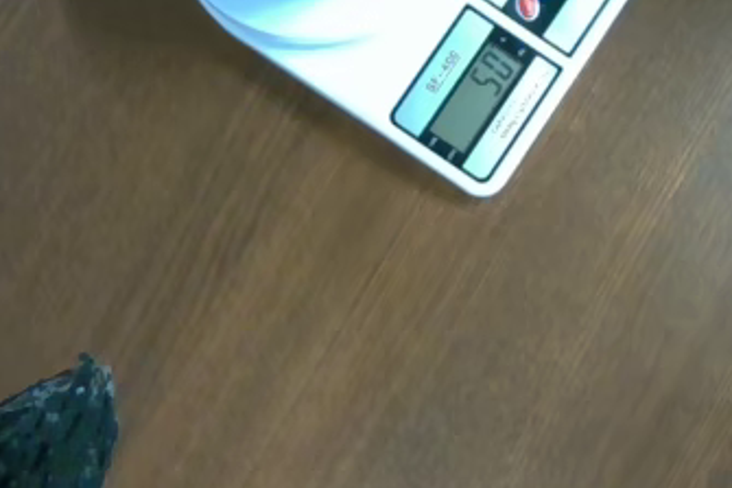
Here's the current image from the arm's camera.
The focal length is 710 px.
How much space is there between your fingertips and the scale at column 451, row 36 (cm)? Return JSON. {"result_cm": 26.1}
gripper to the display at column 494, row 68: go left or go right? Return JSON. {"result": "right"}
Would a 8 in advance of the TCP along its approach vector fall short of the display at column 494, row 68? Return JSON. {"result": true}
